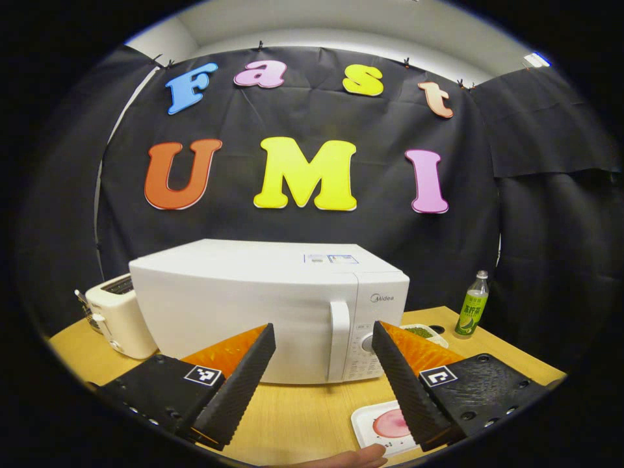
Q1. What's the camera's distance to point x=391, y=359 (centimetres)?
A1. 9.0

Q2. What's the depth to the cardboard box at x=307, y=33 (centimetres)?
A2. Can't see any cardboard box.

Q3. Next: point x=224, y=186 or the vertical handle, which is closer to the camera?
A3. vertical handle

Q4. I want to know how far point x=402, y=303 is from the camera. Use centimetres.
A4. 24.1

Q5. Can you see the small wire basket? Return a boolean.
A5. False

